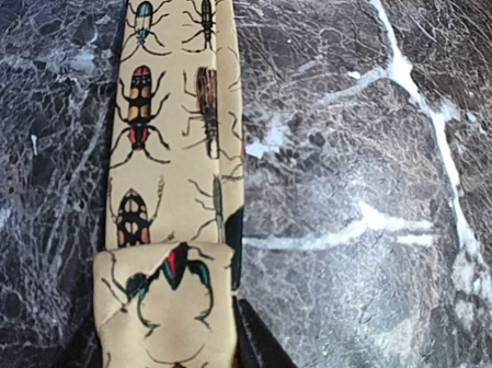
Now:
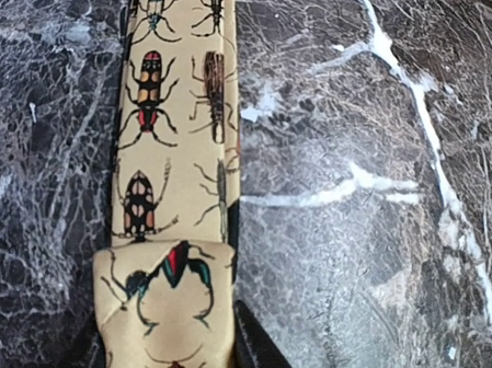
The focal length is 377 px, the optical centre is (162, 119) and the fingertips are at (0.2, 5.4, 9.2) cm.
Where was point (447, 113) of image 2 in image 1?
[469, 144]
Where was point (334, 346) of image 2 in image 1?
out of view
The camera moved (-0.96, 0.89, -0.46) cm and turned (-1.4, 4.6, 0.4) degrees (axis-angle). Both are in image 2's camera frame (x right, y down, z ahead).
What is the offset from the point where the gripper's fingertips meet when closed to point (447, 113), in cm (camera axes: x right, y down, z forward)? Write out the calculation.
Match in image 1: (469, 144)
Lens distortion: too large to triangulate
Estimated depth: about 13.0 cm
Right of the camera: about 12.3 cm
Down from the camera: about -0.3 cm
Offset = (right, down, depth) - fingertips = (12.3, -0.3, 13.0) - (0.2, 5.4, 9.2) = (12.1, -5.7, 3.8) cm
Between the fingers? no
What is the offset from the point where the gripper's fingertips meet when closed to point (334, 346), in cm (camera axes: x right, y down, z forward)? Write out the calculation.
Match in image 1: out of view, so can't triangulate
Estimated depth: about 9.0 cm
Right of the camera: about 5.1 cm
Down from the camera: about 6.8 cm
Offset = (right, down, depth) - fingertips = (5.1, 6.8, 9.0) - (0.2, 5.4, 9.2) = (4.9, 1.4, -0.2) cm
Between the fingers? maybe
